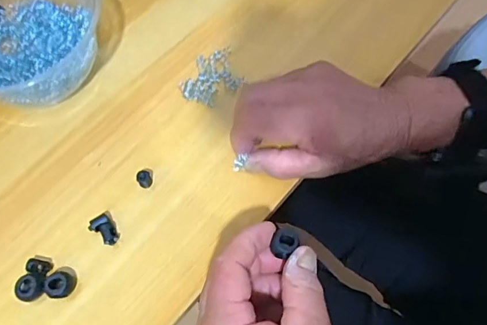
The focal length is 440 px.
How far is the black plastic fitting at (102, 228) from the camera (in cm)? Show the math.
Endpoints: (96, 216), (113, 245)
Physical size ~ 2.3 cm
Size in pixels = sqrt((113 - 96)**2 + (245 - 216)**2) = 34 px
Depth = focal length * physical size / size in pixels = 440 * 2.3 / 34 = 29.8 cm
